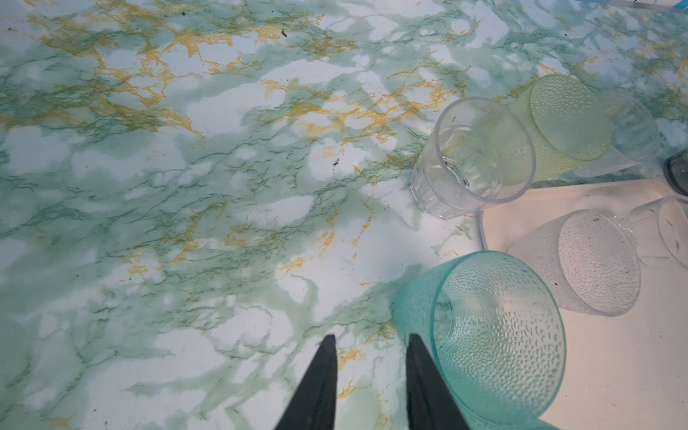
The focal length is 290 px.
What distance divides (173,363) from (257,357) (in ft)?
0.193

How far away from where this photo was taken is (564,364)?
151 mm

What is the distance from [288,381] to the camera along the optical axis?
0.242m

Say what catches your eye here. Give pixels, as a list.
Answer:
- teal glass (497, 337)

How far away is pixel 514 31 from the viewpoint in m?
0.359

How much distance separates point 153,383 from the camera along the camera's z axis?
0.768 feet

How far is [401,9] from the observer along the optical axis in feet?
1.128

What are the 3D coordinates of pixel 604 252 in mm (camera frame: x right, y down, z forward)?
(200, 28, 207)

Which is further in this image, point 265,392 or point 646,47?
point 646,47

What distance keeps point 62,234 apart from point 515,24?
54.2 centimetres

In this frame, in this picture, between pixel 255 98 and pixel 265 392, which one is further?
pixel 255 98

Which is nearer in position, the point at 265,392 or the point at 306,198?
the point at 265,392

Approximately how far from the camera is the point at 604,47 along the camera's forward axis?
0.373 m

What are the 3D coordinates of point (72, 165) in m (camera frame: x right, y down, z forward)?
(-0.225, -0.041, 0.261)

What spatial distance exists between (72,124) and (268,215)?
18.4 cm

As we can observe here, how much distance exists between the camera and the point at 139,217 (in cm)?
25.7

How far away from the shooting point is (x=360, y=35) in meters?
0.327

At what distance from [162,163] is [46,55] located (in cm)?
14.6
